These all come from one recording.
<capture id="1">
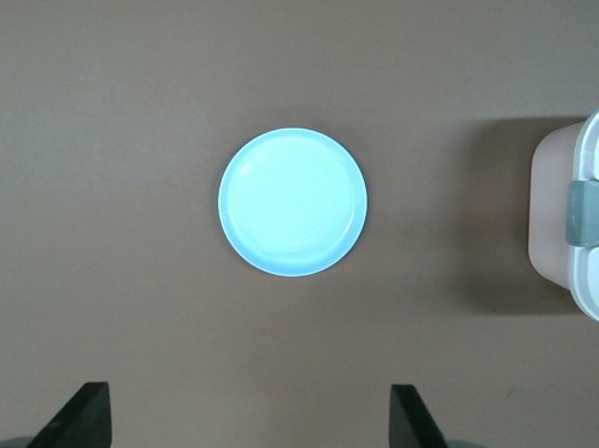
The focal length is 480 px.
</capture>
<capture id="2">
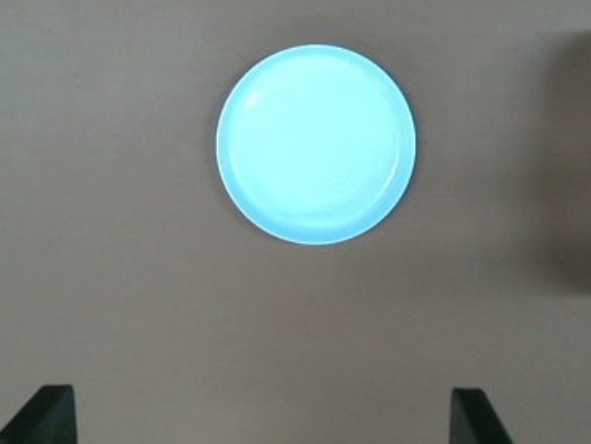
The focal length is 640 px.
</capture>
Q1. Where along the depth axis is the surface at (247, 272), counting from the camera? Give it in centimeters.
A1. Approximately 62.7cm.

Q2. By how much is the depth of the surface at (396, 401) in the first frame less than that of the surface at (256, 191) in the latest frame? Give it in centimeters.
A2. 46.3cm.

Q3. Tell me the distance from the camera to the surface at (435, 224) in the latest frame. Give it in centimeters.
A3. Approximately 61.7cm.

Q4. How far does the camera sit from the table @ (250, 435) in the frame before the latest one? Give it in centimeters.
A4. Approximately 63.9cm.

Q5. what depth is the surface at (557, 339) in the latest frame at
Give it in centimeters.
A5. Approximately 63.7cm.

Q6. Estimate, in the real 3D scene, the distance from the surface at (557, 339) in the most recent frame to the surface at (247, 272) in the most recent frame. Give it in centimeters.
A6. Approximately 31.6cm.

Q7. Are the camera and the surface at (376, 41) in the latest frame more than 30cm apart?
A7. Yep.

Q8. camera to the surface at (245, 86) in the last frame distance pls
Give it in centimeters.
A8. Approximately 58.2cm.

